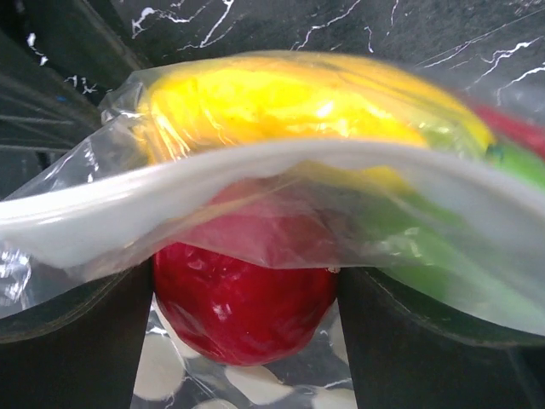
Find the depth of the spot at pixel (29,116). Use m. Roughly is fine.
About 0.15 metres.
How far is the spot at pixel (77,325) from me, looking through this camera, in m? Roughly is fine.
About 0.08 metres.
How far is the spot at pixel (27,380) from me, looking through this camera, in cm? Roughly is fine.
About 6 centimetres.
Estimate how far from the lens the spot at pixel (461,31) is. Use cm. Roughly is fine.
About 18 centimetres.
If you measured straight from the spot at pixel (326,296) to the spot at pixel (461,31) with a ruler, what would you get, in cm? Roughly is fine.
About 14 centimetres.
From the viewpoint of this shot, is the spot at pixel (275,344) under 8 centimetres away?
No.
